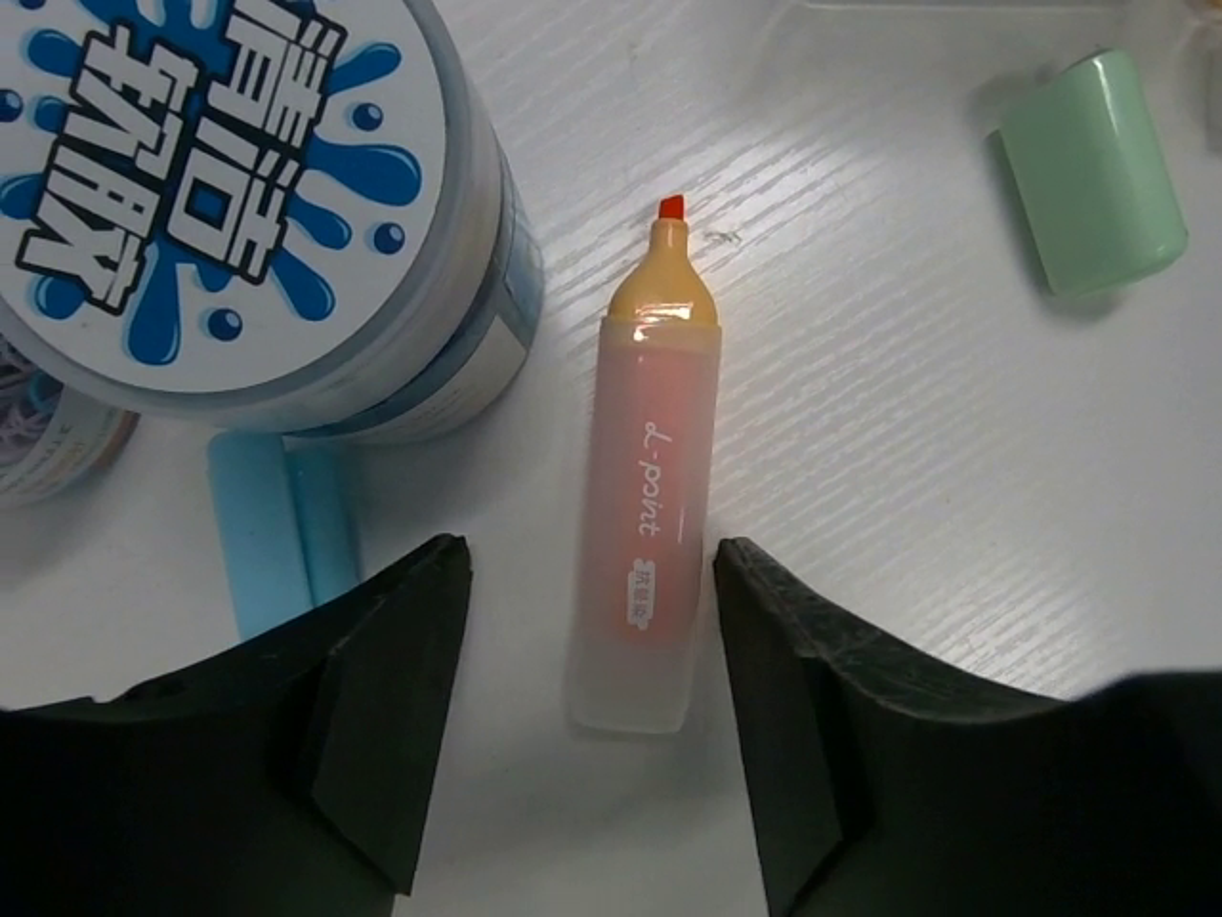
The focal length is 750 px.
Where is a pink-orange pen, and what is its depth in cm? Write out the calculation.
Location: (659, 339)
Edges: (627, 731), (673, 198)
Size in pixels = √((673 - 627)² + (731 - 198)²) = 535 px
True size ≈ 10.6 cm
Depth = focal length · true size / size in pixels = 750 · 10.6 / 535 = 14.9 cm
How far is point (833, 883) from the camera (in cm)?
7.7
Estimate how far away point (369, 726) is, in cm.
9.5
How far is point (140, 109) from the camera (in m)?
0.085
